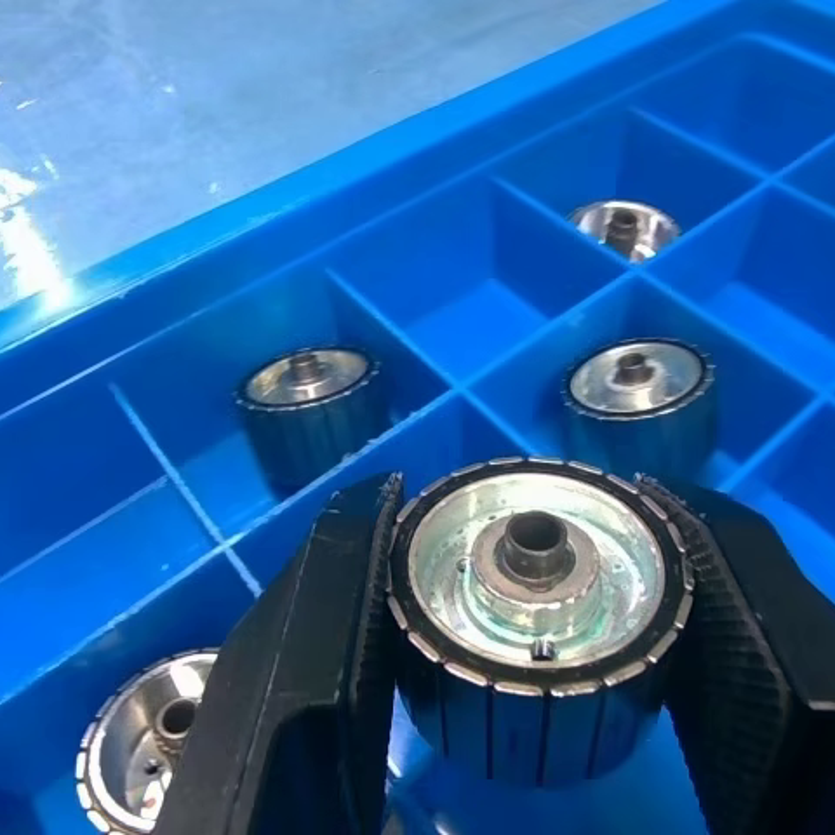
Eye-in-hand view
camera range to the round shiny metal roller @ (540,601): 7 cm
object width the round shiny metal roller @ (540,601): 3 cm
